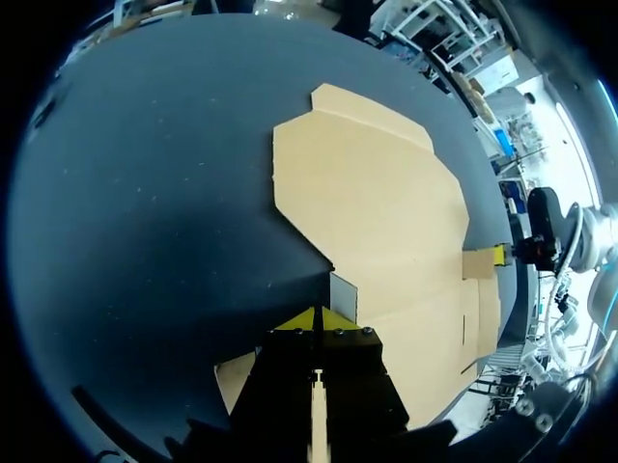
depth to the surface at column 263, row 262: 11.7 centimetres
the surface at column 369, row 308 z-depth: 14.1 centimetres
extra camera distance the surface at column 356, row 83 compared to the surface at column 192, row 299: 11.0 centimetres
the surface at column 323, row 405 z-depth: 10.3 centimetres
